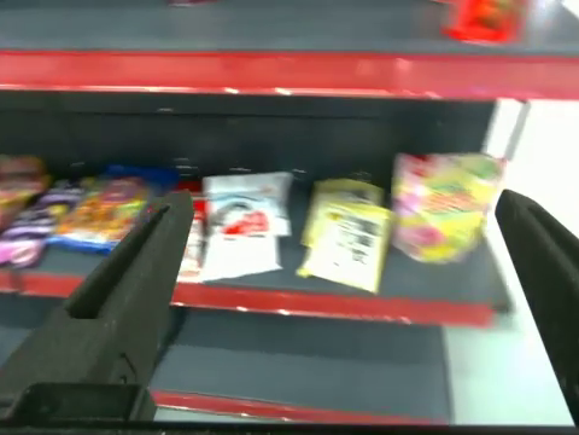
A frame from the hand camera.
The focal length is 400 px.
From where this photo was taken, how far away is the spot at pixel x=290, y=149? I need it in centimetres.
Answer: It's 84.2 centimeters away.
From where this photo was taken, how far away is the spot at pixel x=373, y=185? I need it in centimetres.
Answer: It's 86.8 centimeters away.
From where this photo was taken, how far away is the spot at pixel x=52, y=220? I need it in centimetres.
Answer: It's 85.2 centimeters away.
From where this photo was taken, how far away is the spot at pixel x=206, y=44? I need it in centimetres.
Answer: It's 41.0 centimeters away.
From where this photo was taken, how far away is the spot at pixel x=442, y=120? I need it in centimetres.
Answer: It's 74.8 centimeters away.
